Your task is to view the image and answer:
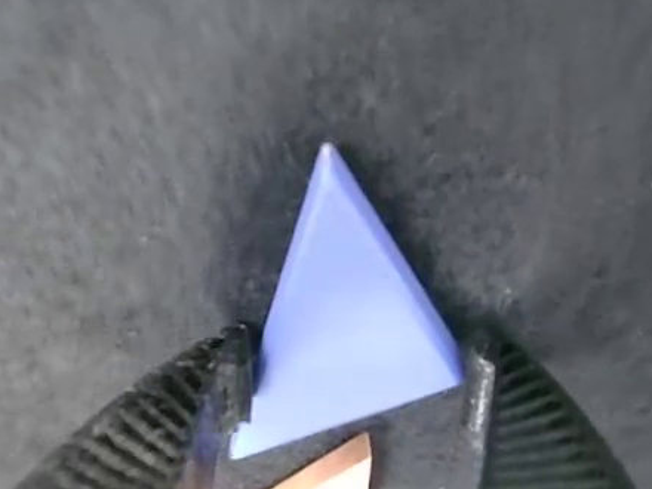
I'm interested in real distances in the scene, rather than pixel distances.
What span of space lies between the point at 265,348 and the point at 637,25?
0.072m

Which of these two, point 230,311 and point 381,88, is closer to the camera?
point 381,88

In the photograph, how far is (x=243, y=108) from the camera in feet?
0.308

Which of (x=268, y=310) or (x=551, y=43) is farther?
(x=268, y=310)

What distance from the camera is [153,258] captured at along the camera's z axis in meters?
0.110

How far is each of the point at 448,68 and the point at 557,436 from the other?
2.07 inches

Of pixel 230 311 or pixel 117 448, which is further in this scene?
pixel 230 311

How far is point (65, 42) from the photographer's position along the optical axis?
89mm

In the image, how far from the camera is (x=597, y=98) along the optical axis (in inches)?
3.66

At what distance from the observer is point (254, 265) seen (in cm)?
11.0

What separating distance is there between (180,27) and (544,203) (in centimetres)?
5.8

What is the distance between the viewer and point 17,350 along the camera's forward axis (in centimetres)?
12.3

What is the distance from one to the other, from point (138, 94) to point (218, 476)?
87 millimetres

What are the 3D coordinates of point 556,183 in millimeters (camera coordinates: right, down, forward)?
(34, -9, 101)

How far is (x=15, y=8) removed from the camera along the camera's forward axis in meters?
0.086

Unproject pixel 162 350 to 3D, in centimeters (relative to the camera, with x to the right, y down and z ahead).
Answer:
(-3.0, 1.9, 12.2)

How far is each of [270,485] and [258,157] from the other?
80 mm

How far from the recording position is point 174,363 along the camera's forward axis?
107 millimetres

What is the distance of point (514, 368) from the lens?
4.27 inches

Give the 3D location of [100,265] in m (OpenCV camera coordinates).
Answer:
(-0.038, 0.004, 0.111)

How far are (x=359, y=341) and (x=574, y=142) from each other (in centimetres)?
4.4
